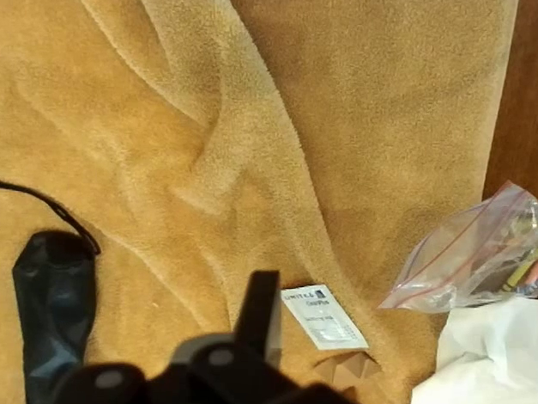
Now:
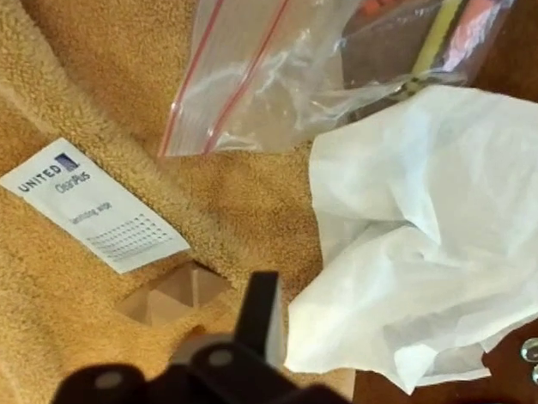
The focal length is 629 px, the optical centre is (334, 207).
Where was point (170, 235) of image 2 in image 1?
[359, 338]
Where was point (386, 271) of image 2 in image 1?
[471, 380]
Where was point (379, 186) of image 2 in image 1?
[478, 337]
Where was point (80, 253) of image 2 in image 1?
[301, 334]
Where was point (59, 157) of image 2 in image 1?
[316, 291]
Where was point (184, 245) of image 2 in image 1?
[365, 345]
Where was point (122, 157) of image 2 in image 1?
[349, 298]
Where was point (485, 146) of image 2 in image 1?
out of view
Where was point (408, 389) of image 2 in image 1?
out of view
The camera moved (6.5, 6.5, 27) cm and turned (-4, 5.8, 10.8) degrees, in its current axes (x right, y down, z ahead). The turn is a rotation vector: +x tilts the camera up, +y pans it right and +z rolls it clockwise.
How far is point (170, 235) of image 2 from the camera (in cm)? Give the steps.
In image 1: (359, 338)
Lens distortion: small
With the camera's turn undone = (359, 338) rotated by (4, -5.8, -10.8) degrees = (315, 292)
Disparity in x = 315 - 170 = 145 px
Pixels from centre = 315 - 334 = -19 px
Depth = (focal length * move right - pixels from centre * move ahead) / disparity = (629 * 6.5 - (-19) * 27) / 145 = (4088.5 - (-513)) / 145 = 4601.5 / 145 = 31.7 cm
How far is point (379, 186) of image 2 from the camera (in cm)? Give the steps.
In image 1: (478, 337)
Lens distortion: small
With the camera's turn undone = (478, 337) rotated by (4, -5.8, -10.8) degrees = (428, 268)
Disparity in y = 268 - 186 = 82 px
Pixels from centre = 268 - 207 = 61 px
Depth = (focal length * move down - pixels from centre * move ahead) / disparity = (629 * 6.5 - 61 * 27) / 82 = (4088.5 - 1647) / 82 = 2441.5 / 82 = 29.8 cm
